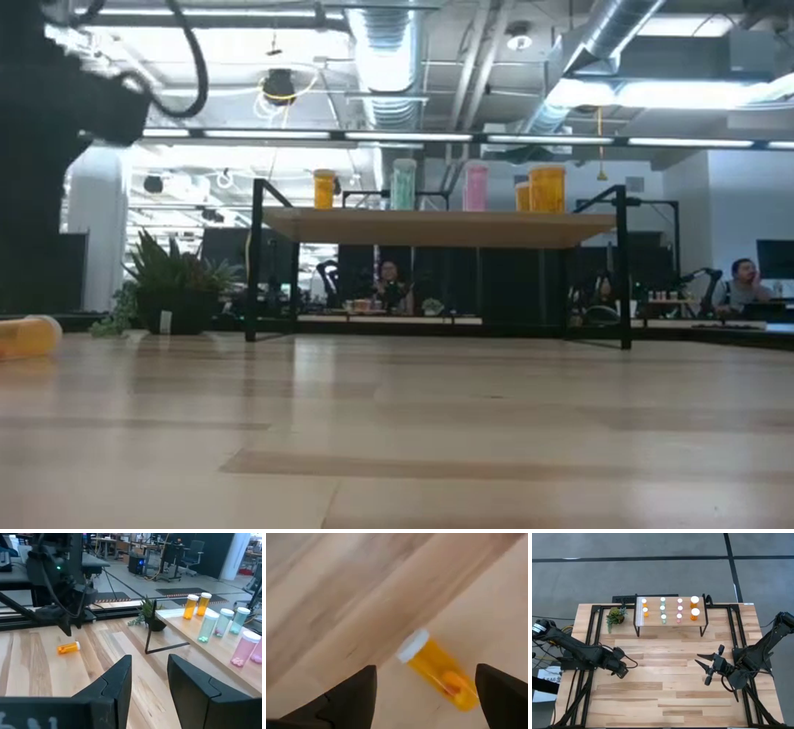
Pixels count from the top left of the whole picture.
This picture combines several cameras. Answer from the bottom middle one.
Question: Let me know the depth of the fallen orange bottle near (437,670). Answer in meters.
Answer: 0.161m from the camera.

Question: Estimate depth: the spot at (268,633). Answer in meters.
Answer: The depth is 0.170m.

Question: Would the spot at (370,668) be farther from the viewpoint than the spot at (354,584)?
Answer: no

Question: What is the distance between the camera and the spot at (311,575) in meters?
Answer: 0.166m from the camera.

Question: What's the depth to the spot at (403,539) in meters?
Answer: Close to 0.164m.

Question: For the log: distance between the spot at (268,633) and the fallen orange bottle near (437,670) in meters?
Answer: I get 0.126m.

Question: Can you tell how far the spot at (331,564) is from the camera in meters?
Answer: That's 0.165m.

